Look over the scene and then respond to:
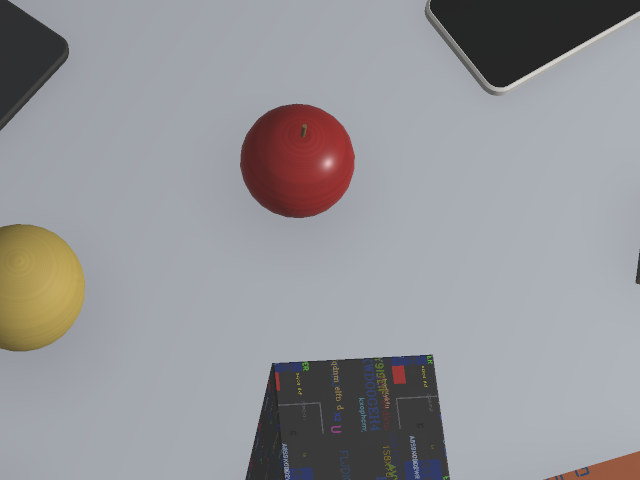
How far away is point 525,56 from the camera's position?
1.029m

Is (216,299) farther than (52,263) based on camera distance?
Yes

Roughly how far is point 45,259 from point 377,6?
0.932 feet

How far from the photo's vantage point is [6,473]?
893 millimetres

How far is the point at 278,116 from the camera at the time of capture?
0.940 m

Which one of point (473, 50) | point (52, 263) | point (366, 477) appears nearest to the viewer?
point (366, 477)

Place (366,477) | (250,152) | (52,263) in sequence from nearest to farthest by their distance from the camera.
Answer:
(366,477)
(52,263)
(250,152)

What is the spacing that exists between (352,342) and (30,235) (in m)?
0.187

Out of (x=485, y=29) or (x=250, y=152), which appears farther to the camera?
(x=485, y=29)

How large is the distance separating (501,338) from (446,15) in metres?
0.207

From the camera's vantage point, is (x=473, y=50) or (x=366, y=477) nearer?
(x=366, y=477)

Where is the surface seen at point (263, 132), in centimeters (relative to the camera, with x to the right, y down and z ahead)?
(-3.1, -5.8, 93.7)

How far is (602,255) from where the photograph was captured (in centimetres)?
98.6

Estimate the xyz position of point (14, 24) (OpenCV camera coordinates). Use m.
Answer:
(-0.177, -0.125, 1.000)

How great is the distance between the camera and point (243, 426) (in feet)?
3.012

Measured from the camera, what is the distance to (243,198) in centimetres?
97.7

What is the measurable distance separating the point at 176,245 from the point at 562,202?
0.225m

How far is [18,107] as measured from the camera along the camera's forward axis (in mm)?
979

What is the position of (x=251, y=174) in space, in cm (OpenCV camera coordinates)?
(-3.7, -3.6, 94.0)

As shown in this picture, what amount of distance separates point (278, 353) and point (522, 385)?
5.32 inches

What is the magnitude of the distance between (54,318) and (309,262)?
0.513 ft

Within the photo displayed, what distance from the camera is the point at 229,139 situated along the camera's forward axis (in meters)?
0.992

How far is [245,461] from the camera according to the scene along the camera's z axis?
0.910 meters
